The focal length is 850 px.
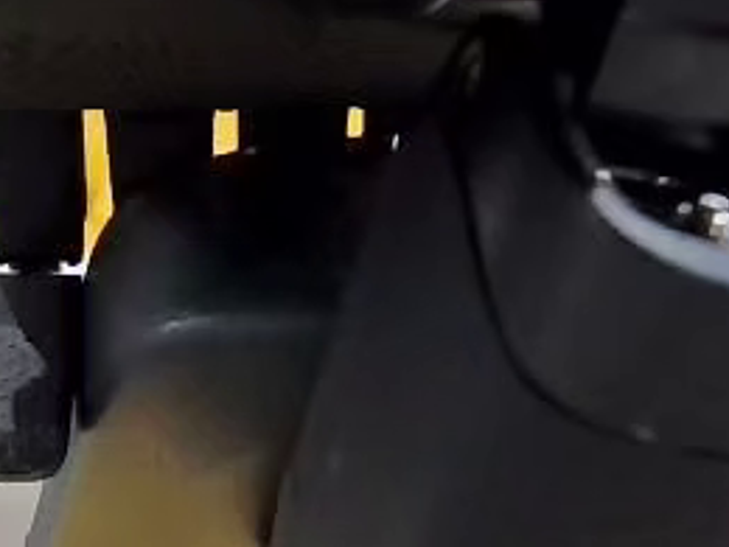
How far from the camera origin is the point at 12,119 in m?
0.11

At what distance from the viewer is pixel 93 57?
73 mm

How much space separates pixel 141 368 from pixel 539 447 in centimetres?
4.5

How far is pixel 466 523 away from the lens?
7.3 cm

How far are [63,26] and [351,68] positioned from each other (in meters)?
0.03

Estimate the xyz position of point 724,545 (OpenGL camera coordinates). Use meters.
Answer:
(0.027, -0.021, -0.071)

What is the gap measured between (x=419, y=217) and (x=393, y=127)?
0.03 meters

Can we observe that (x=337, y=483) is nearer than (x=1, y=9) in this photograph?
No

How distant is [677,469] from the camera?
6.7 centimetres

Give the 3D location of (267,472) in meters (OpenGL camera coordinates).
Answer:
(-0.011, -0.023, -0.098)

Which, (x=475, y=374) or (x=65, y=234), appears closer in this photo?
(x=475, y=374)

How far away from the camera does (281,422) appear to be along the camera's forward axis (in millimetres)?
94

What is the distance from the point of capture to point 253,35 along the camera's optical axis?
6.7 cm

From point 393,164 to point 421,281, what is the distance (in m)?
0.01

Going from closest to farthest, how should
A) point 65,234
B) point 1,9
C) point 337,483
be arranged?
1. point 1,9
2. point 337,483
3. point 65,234

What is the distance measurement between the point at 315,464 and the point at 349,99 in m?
0.04

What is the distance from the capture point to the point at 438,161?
0.07 metres

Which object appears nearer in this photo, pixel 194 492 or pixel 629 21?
pixel 629 21

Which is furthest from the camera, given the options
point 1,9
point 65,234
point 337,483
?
point 65,234

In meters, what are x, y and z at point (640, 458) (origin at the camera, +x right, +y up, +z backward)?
(0.020, -0.014, -0.067)

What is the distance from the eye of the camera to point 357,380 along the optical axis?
0.08 metres

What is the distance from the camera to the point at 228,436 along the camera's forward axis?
96mm
